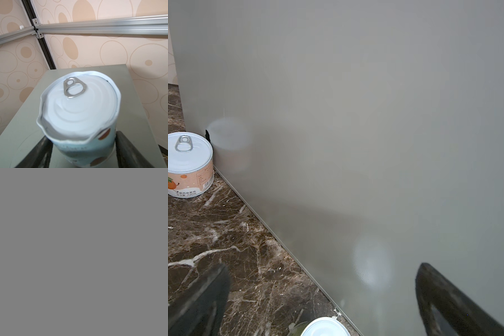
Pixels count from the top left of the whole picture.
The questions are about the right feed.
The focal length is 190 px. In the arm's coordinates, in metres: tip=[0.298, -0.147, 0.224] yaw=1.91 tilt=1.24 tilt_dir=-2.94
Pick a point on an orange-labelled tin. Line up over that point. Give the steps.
Orange-labelled tin: pixel (181, 166)
Where the gripper would land: (256, 325)
Gap right in the picture ~ -0.146 m
Gap up in the picture ~ 0.157 m
Picture right, in the arm's axes = (cos(yaw), sin(yaw)) = (cos(1.91), sin(1.91)) = (-0.333, 0.943)
Picture up, in the arm's axes = (-sin(yaw), cos(yaw)) = (-0.943, -0.333)
Move = gap right * picture right + gap up * picture up = -0.146 * (-0.333, 0.943) + 0.157 * (-0.943, -0.333) = (-0.099, -0.190) m
Goal = tip + move = (0.298, -0.147) + (-0.099, -0.190) = (0.199, -0.337) m
Distance to move = sqrt((-0.099)**2 + (-0.190)**2) = 0.214 m
Lined up before the move (within 0.02 m)? 0.214 >= 0.02, so no
